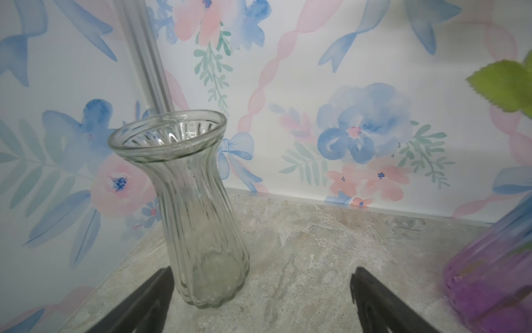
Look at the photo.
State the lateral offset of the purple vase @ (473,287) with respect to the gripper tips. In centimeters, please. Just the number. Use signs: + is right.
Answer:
23.0
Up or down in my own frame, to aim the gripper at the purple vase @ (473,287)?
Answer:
down
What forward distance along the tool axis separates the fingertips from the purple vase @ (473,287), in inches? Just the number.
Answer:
2.5
